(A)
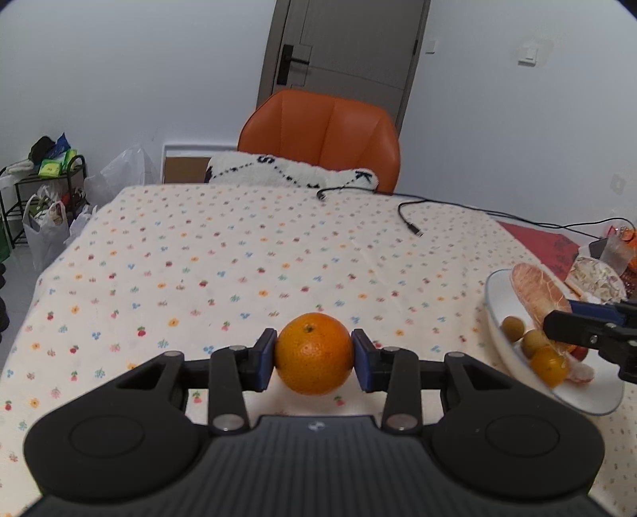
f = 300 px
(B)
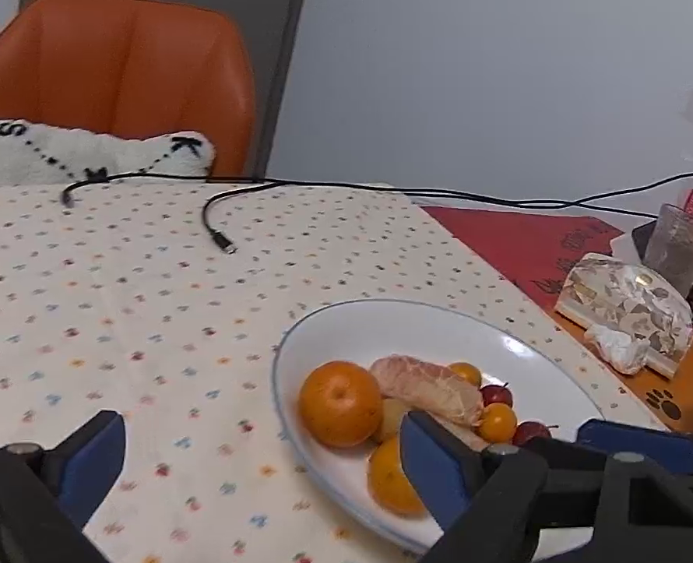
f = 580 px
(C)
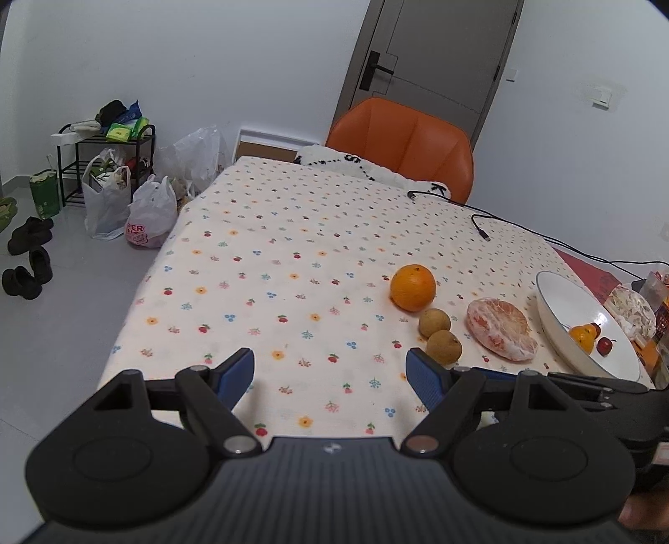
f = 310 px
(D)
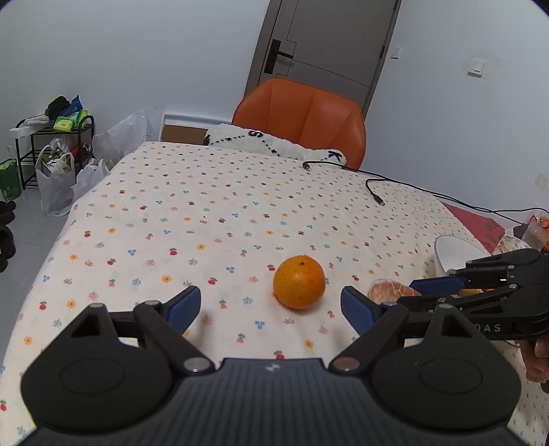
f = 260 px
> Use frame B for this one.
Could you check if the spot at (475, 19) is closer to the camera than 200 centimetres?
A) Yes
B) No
A) Yes
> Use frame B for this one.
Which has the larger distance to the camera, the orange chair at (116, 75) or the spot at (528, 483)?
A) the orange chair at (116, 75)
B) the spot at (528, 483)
A) the orange chair at (116, 75)
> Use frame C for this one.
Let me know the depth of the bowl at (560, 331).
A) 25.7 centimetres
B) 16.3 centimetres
A) 25.7 centimetres
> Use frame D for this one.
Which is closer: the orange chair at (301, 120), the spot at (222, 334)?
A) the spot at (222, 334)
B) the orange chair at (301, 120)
A) the spot at (222, 334)
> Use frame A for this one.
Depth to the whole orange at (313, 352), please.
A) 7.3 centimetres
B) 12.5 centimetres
B) 12.5 centimetres
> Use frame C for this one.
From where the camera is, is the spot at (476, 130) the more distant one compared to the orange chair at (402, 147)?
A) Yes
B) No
A) Yes
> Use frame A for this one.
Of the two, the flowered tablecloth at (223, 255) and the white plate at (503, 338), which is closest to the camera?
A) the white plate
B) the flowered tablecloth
A) the white plate
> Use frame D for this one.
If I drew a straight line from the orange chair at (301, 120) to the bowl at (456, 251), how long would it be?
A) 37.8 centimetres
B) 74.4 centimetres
B) 74.4 centimetres
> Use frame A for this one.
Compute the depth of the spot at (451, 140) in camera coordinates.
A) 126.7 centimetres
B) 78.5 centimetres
A) 126.7 centimetres
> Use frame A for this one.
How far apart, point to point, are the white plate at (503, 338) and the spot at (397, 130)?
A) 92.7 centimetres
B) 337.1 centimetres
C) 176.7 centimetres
C) 176.7 centimetres
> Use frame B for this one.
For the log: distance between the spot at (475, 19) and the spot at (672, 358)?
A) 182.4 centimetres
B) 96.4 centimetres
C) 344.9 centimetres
B) 96.4 centimetres
